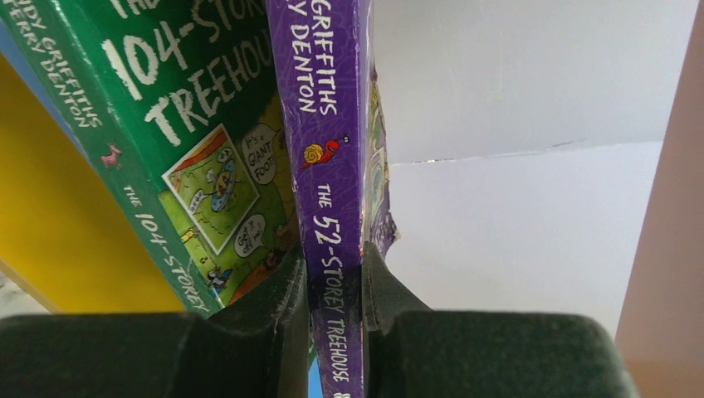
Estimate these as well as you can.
Prompt: Would moving the gripper to the right take it away from the green book at [153, 68]?
Response: yes

Prompt: For the purple book at [321, 37], the stationary target, which direction must the green book at [153, 68] be moved horizontally in the image?
Response: right

